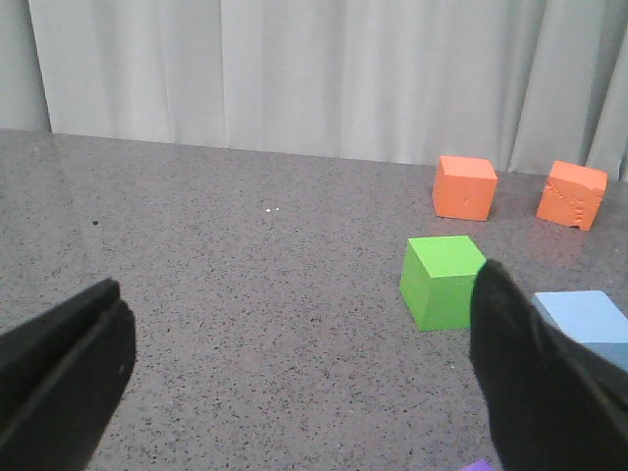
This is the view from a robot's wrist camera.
The nearer to the camera, of the spot at (90, 410) and the spot at (35, 242), is the spot at (90, 410).
The distance from the camera to the spot at (72, 285) is 47 centimeters.
Comparing how far the spot at (257, 336) and the spot at (77, 199) are from the camera, the nearer is the spot at (257, 336).
From the look of it, the spot at (217, 324) is 43 centimeters from the camera.
The camera is separated from the spot at (445, 397) by 37 centimeters.
From the spot at (90, 410) to the spot at (72, 285) it is 44 centimeters.
Taking depth into account, the spot at (257, 336) and the spot at (77, 199) are 33 centimeters apart.
